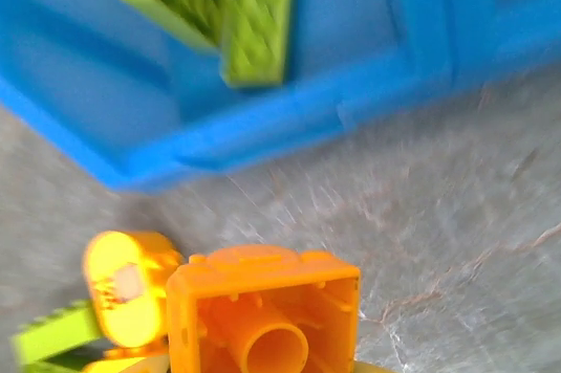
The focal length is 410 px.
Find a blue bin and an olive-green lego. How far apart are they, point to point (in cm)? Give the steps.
Blue bin: at (139, 106), depth ≈ 20.7 cm
Olive-green lego: at (71, 326), depth ≈ 23.4 cm
Offset in the image plane ≈ 12.7 cm
Depth offset = 23.4 - 20.7 = 2.7 cm
Distance = sqrt(offset in the image plane^2 + depth offset^2) = sqrt(12.7^2 + 2.7^2) = 13.0 cm
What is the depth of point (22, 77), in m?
0.149
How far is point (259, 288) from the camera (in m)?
0.068
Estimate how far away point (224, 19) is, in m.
0.218
